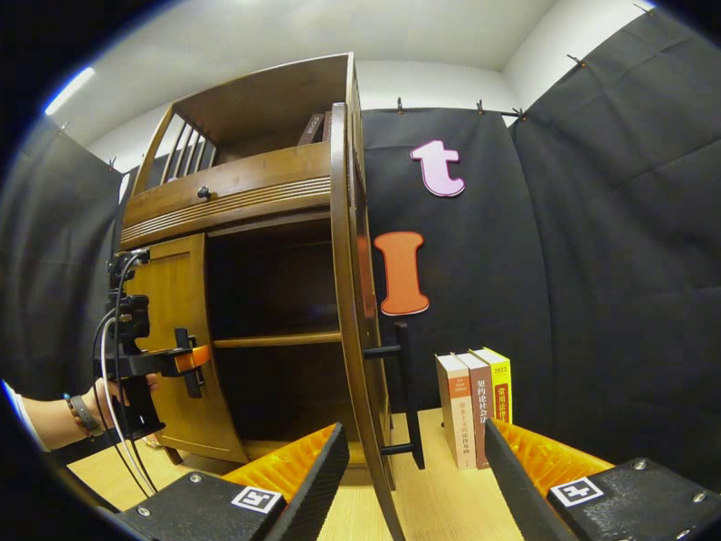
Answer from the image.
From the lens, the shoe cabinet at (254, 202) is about 20.0 inches away.
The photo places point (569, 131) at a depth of 31.3 inches.
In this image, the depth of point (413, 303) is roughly 39.8 inches.
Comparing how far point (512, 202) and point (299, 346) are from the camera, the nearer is point (299, 346).
